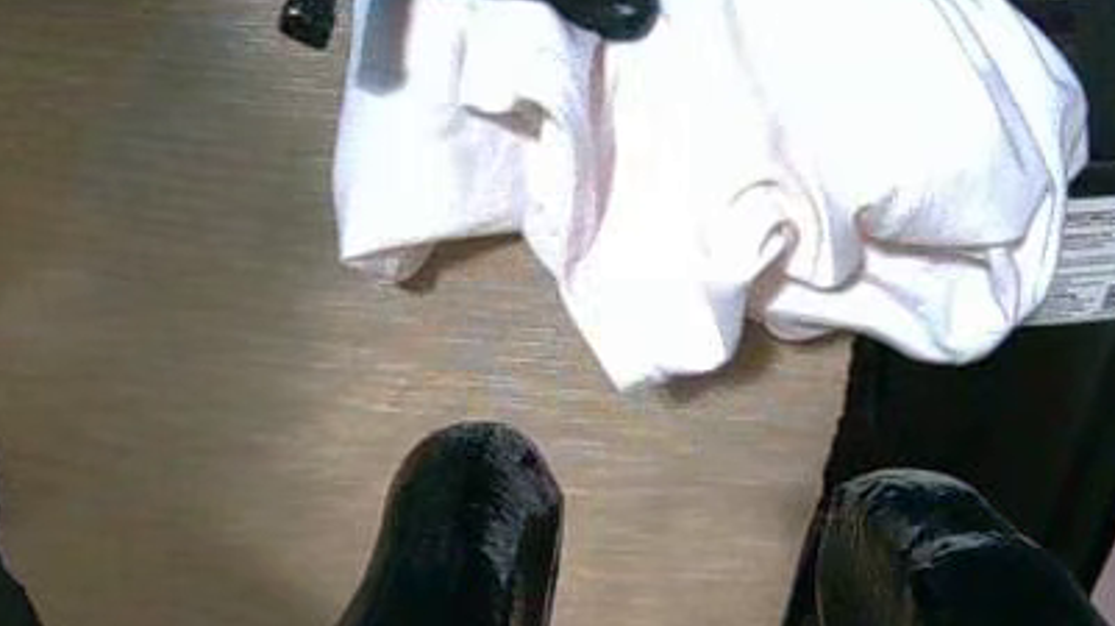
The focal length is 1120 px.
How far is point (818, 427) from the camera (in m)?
0.367
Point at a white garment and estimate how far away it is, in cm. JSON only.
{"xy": [838, 143], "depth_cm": 28.0}
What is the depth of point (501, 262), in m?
0.337
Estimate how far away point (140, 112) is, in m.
0.321
